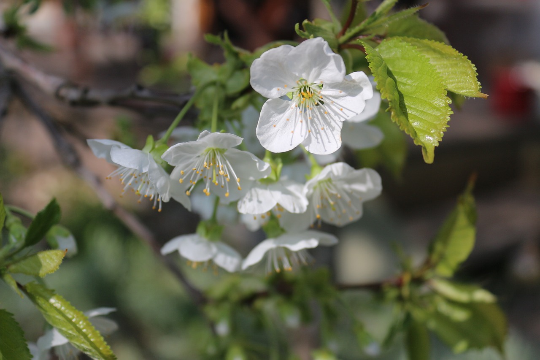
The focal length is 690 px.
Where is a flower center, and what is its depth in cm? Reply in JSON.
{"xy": [210, 171], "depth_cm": 18.7}
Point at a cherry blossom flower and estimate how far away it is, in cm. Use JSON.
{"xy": [306, 96], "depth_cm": 17.4}
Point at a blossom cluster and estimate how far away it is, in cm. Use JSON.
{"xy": [267, 180], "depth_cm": 18.7}
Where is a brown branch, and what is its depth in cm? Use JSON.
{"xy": [101, 191], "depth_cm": 23.4}
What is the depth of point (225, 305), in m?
0.238
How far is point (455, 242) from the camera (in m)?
0.216
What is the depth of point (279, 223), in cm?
19.9
